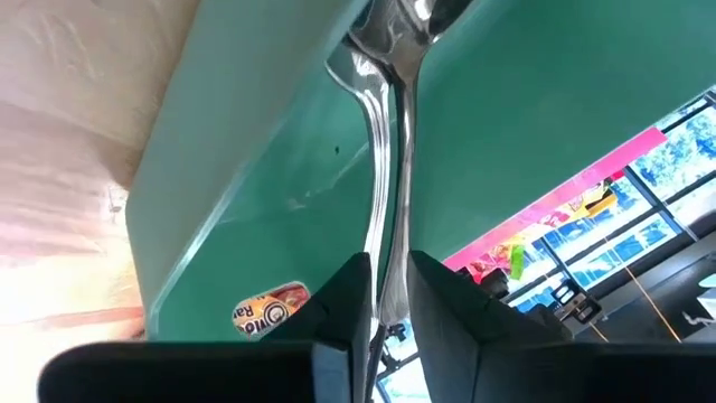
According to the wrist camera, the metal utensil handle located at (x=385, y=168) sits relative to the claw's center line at 3 cm up.
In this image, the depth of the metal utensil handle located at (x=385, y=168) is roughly 10 cm.
